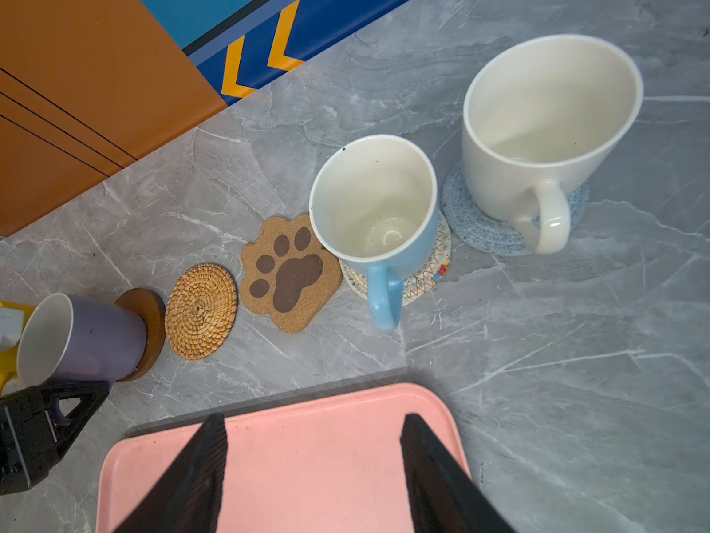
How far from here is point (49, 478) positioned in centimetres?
34.1

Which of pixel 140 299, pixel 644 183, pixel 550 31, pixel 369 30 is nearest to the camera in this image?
pixel 644 183

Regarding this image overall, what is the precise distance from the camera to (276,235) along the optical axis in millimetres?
331

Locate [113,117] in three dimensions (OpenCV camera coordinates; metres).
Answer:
(-0.372, -0.215, 0.412)

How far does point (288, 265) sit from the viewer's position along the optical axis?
316mm

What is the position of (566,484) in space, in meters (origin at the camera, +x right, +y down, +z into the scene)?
(0.138, 0.136, 0.223)

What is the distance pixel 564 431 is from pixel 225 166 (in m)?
0.432

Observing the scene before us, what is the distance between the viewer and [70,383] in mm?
264

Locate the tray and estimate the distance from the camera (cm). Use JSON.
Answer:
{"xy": [141, 466], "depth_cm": 30.6}

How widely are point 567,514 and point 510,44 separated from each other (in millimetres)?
375

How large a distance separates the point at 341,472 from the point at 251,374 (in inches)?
4.75

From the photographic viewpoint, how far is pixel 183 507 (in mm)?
62

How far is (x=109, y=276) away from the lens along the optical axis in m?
0.404

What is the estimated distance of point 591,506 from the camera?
0.217 m

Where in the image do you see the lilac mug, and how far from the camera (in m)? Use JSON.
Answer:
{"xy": [96, 341], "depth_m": 0.276}

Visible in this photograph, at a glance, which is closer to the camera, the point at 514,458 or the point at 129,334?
the point at 514,458

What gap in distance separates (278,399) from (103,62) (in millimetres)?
455

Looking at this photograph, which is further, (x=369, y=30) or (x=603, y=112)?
(x=369, y=30)

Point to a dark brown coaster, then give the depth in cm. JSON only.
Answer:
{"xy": [151, 319], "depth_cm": 34.6}

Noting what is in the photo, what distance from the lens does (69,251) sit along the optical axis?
1.469 ft
